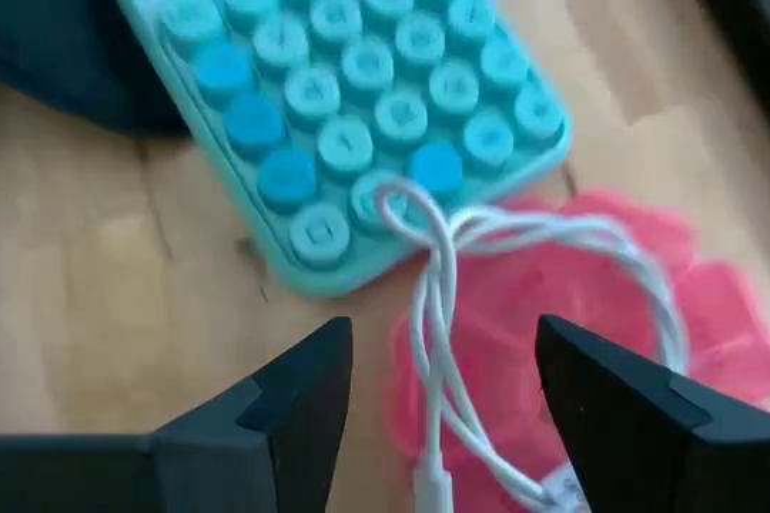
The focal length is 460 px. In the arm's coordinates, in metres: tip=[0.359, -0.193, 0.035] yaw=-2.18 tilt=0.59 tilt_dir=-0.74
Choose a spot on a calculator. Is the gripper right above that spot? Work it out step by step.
Calculator: at (340, 93)
Spot straight below the gripper: (424, 344)
Error right in the picture ≈ -0.029 m
Error up in the picture ≈ 0.075 m
Picture right, in the arm's axes = (cos(yaw), sin(yaw)) = (cos(-2.18), sin(-2.18)) = (-0.572, -0.820)
Picture up, in the arm's axes = (-sin(yaw), cos(yaw)) = (0.820, -0.572)
Move = error right × picture right + error up × picture up = -0.029 × (-0.572, -0.820) + 0.075 × (0.820, -0.572) = (0.078, -0.019) m
Target = tip + move = (0.359, -0.193) + (0.078, -0.019) = (0.437, -0.212) m
Distance to move = √(0.078² + (-0.019)²) = 0.080 m
Lined up (within 0.02 m)? 0.080 ≥ 0.02, so no
